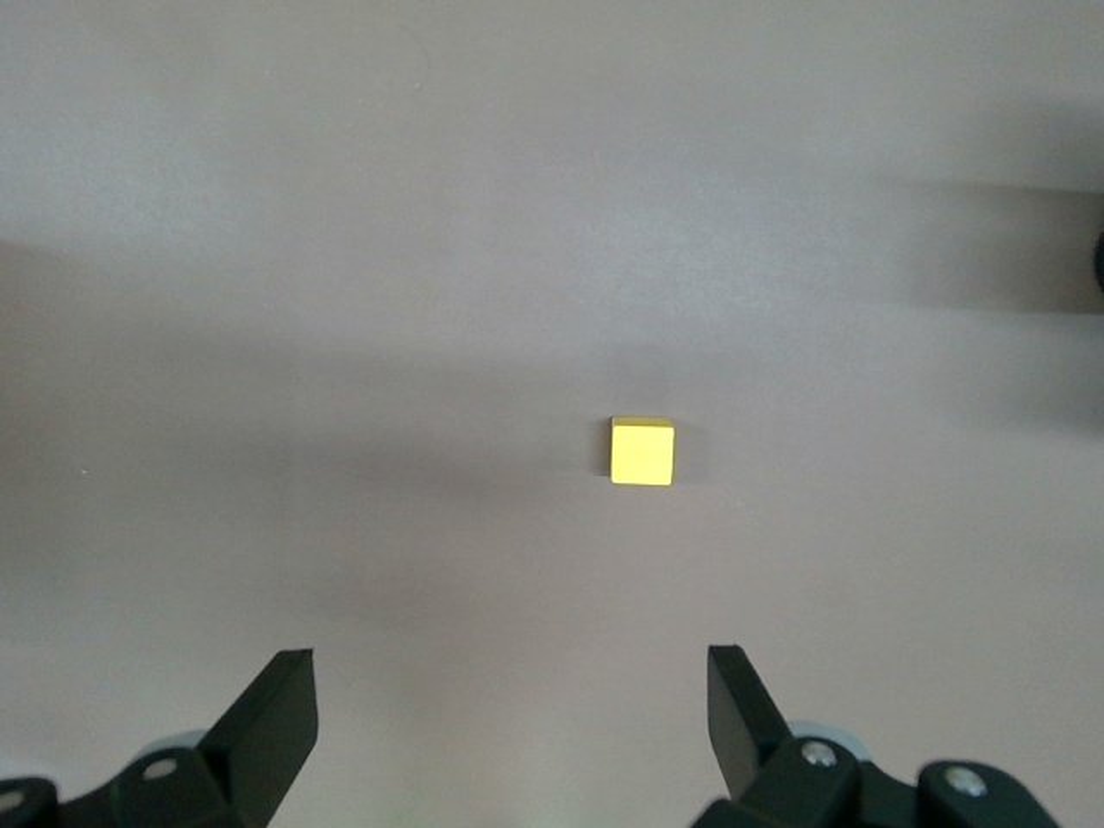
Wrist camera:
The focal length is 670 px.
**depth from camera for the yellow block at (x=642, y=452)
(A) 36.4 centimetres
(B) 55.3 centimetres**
(B)

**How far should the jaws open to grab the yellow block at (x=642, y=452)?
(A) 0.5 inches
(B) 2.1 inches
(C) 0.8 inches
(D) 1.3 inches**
(B)

